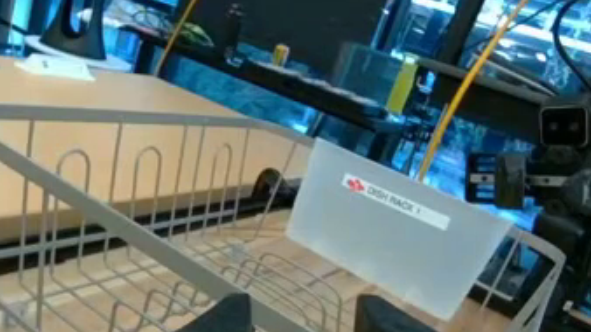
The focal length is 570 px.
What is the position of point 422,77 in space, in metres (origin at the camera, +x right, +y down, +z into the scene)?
(0.251, -0.174, 1.191)

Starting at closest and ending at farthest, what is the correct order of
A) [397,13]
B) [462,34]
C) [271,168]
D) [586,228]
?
[586,228] < [271,168] < [462,34] < [397,13]

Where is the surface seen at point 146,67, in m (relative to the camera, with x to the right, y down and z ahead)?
(-0.731, -0.477, 2.758)

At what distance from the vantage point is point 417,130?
2.313m

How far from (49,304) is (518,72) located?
98.5cm

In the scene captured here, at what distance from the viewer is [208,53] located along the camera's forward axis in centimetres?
254.9

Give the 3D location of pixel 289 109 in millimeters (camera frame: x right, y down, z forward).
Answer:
(-35, -251, 2610)

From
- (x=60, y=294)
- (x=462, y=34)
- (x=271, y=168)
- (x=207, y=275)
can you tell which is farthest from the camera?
(x=462, y=34)

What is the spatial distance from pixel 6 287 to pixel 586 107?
55.8 cm

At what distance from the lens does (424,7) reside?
346.2 centimetres

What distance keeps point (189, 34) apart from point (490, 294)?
7.315ft

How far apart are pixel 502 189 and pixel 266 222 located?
28.8cm

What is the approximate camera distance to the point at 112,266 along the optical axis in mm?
479

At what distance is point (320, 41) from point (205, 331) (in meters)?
3.460

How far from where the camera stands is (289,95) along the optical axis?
2339 millimetres

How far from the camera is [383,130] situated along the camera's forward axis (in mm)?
2243

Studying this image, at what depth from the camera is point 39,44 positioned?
6.602ft

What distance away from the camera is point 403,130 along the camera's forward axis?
2.284 meters

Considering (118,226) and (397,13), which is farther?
(397,13)

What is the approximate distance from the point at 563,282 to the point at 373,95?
5.896ft

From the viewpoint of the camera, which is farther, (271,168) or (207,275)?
(271,168)

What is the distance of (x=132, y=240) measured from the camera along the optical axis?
234mm

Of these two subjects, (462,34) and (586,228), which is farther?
(462,34)
